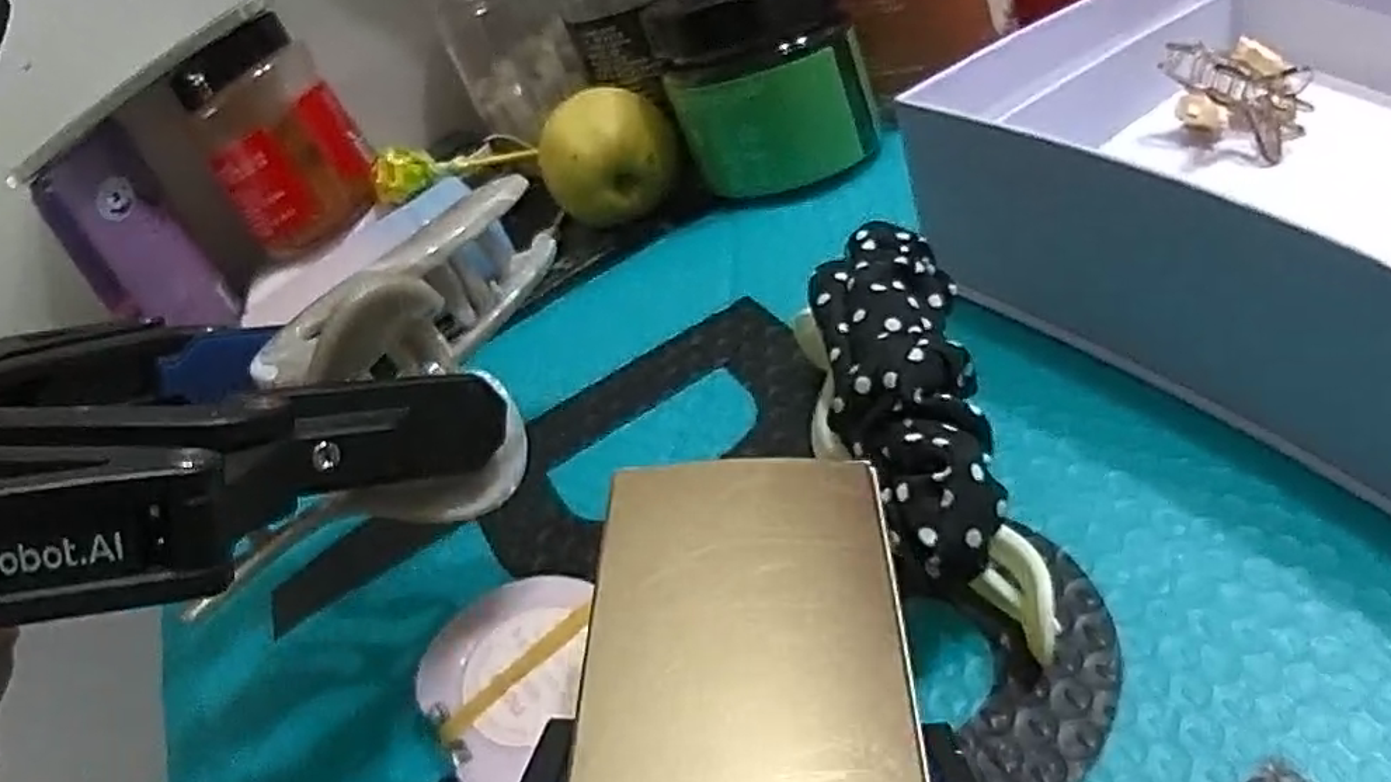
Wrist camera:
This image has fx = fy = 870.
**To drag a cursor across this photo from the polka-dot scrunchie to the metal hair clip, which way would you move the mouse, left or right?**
right

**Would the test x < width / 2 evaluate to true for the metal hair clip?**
no

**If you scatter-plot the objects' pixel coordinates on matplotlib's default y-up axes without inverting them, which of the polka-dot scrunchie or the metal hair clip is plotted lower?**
the metal hair clip

